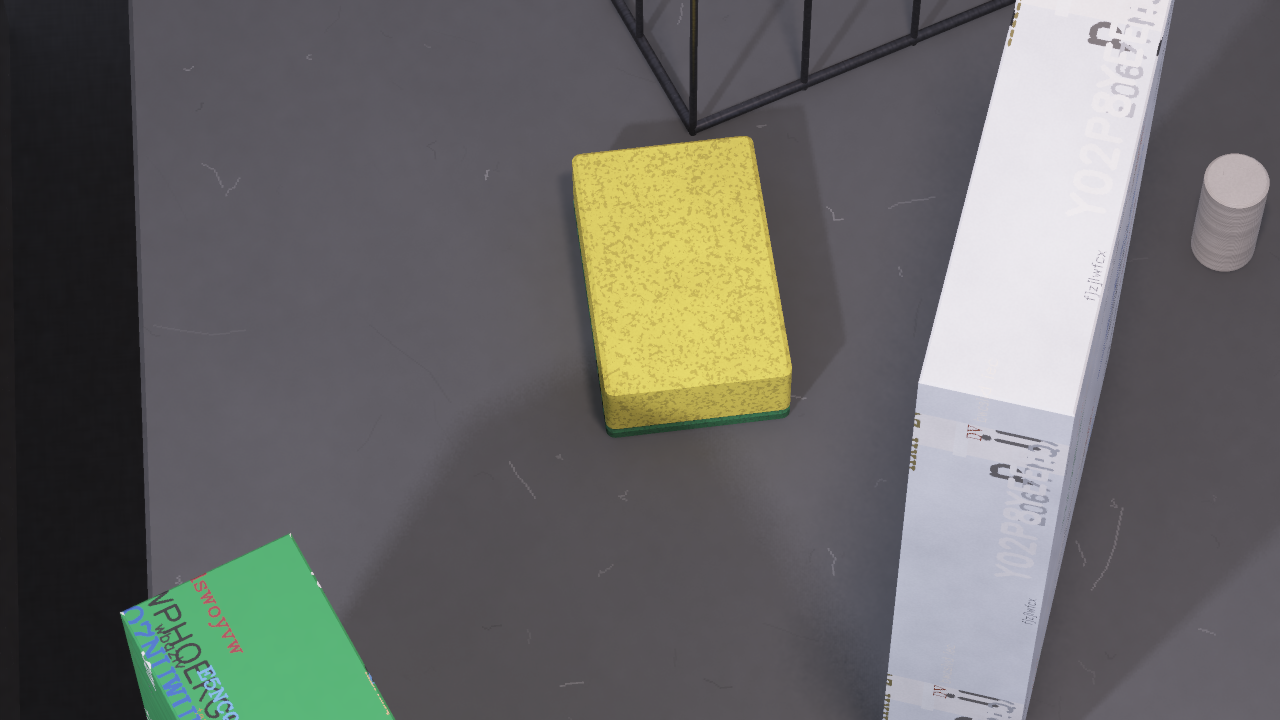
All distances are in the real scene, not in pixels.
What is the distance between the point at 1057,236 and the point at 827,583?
296 mm

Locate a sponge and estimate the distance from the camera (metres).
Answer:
(681, 287), 1.621 metres

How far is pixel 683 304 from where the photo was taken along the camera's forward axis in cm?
161.8

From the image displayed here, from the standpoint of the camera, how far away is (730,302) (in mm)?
1618

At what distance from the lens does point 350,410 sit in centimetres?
163.6

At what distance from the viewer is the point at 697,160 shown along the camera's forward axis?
1.65 m

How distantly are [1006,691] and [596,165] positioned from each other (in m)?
0.30

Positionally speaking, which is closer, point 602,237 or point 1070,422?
point 1070,422

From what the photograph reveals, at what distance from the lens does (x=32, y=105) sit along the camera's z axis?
8.707ft

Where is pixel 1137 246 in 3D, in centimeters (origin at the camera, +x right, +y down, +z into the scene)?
(20.3, -4.6, 167.3)

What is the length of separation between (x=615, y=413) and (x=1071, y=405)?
0.34m

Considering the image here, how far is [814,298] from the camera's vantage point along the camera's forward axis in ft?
5.45

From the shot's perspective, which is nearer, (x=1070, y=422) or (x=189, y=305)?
(x=1070, y=422)

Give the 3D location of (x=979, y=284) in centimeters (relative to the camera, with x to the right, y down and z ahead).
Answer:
(11.0, -2.4, 132.7)

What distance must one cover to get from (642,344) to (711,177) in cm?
8.3

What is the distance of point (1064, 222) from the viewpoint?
133.9 centimetres

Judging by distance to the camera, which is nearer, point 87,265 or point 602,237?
point 602,237

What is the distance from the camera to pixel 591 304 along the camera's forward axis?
162.9 cm
